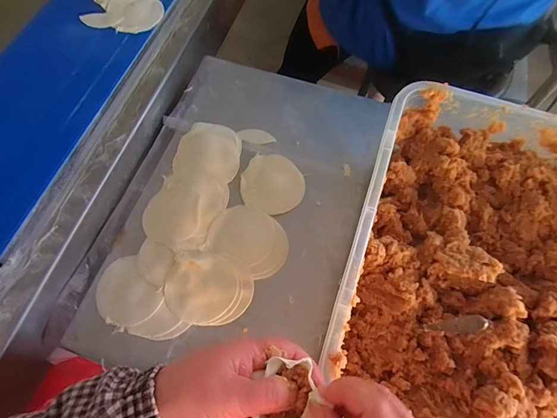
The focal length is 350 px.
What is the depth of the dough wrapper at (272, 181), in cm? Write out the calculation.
Opposite edges: (240, 184), (305, 184)
Real span ~ 9.3 cm
Span in pixels = 305 - 240 = 65 px
Depth = focal length * real span / span in pixels = 350 * 9.3 / 65 = 50.1 cm
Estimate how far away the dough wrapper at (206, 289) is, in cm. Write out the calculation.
Opposite edges: (163, 289), (240, 289)
Real span ~ 9.6 cm
Span in pixels = 240 - 163 = 77 px
Depth = focal length * real span / span in pixels = 350 * 9.6 / 77 = 43.6 cm
